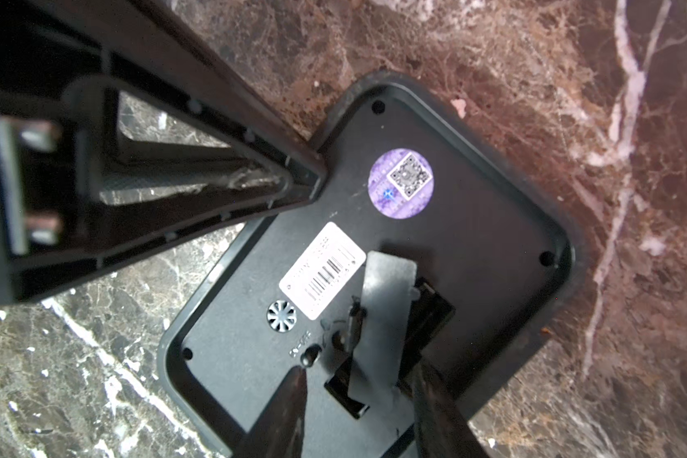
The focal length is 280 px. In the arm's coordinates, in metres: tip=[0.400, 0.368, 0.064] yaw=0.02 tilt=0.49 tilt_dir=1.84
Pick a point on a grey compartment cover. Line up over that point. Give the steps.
Grey compartment cover: at (386, 308)
Where the gripper would land: (361, 369)
Error right in the image ≈ 0.009 m
Error up in the image ≈ 0.022 m
Image right, in the arm's axes = (cos(yaw), sin(yaw)) = (cos(0.02), sin(0.02)) = (1.000, 0.020)
Image up, in the arm's axes = (-sin(yaw), cos(yaw)) = (-0.020, 1.000)
Move = error right × image right + error up × image up = 0.009 × (1.000, 0.020) + 0.022 × (-0.020, 1.000) = (0.009, 0.022) m
Target = tip + move = (0.400, 0.368) + (0.009, 0.022) = (0.409, 0.390) m
Distance to move = √(0.009² + 0.022²) = 0.024 m
Lined up already (within 0.02 m)? 0.024 ≥ 0.02, so no
